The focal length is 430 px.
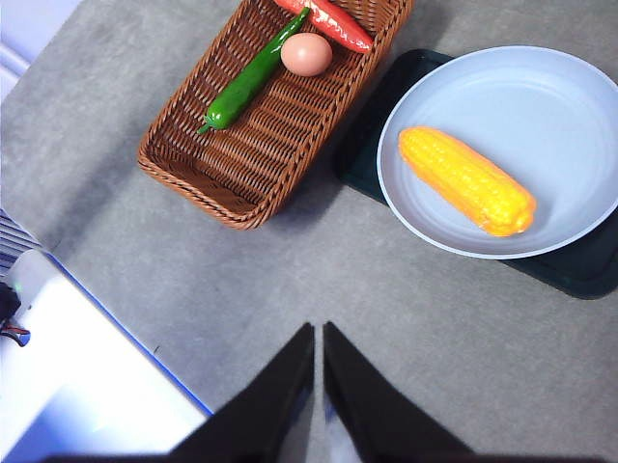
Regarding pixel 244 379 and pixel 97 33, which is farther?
pixel 97 33

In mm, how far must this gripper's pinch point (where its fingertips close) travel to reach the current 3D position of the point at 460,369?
256

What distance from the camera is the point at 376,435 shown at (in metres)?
0.07

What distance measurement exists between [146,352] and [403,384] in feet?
0.86

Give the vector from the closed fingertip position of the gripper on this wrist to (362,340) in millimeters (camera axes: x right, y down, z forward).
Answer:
(39, 65, 252)

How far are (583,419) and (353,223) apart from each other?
0.768ft

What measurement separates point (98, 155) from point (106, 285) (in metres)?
0.20

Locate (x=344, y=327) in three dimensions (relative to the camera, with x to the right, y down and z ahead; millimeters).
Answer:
(24, 86, 385)

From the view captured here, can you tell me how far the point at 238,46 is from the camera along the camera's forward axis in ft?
1.66

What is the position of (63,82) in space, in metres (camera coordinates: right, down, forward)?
(-0.399, -0.233, 0.689)

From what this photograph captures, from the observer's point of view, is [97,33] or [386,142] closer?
[386,142]

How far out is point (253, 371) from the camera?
40.1 cm

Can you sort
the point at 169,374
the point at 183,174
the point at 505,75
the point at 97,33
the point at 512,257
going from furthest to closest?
the point at 97,33, the point at 183,174, the point at 169,374, the point at 505,75, the point at 512,257

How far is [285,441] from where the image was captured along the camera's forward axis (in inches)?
2.88

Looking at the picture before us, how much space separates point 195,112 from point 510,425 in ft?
1.42

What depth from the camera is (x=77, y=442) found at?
1.437 ft

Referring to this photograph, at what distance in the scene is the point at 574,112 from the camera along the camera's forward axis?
0.37 m

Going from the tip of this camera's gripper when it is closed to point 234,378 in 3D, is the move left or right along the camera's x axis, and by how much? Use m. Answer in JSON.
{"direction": "left", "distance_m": 0.078}

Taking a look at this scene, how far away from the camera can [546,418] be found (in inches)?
12.15

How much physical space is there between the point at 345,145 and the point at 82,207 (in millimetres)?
357

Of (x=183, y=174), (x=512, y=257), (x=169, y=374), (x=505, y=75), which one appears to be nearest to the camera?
(x=512, y=257)

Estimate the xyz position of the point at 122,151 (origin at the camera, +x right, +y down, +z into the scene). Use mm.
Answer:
(-257, -104, 578)

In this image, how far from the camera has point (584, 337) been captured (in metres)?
0.32

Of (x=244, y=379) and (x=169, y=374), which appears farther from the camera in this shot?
(x=169, y=374)

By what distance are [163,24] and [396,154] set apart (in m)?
0.45

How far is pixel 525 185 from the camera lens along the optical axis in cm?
36.5

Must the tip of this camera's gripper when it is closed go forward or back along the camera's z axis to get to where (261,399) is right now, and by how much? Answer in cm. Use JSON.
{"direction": "back", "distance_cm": 4.4}
